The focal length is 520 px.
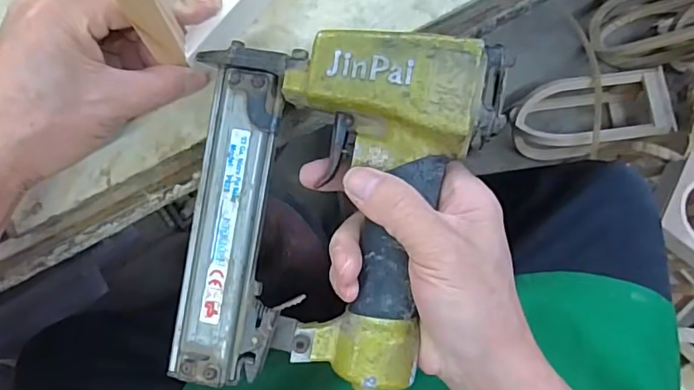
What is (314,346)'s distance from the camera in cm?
25.5

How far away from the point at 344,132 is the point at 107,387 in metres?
0.30

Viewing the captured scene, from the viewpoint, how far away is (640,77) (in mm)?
962

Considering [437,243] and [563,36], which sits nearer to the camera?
[437,243]

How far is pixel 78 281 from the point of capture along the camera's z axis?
2.496 feet

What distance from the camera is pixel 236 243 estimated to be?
0.26 metres

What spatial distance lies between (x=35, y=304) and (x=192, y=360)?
622mm

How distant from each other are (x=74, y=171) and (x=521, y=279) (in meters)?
0.34

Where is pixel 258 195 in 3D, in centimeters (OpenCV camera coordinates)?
(-4.6, 0.0, 26.6)

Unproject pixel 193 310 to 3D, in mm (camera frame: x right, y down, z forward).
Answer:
(-80, 60, 261)

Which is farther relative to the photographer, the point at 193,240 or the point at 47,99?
the point at 193,240

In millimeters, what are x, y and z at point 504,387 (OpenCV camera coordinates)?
(69, 86, 233)

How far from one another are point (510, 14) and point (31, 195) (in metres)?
0.33

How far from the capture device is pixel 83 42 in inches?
8.97

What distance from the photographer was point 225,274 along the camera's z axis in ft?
0.85

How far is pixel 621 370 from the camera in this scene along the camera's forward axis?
15.28 inches

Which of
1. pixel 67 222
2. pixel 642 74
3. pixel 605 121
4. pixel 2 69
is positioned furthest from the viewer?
pixel 605 121

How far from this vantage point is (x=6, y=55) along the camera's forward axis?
0.22m

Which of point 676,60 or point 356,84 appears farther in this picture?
point 676,60

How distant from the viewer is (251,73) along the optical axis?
0.26m

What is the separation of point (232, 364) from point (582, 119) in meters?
0.99

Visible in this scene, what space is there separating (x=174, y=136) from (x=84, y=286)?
1.944ft

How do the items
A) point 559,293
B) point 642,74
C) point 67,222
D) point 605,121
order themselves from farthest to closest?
1. point 605,121
2. point 642,74
3. point 559,293
4. point 67,222
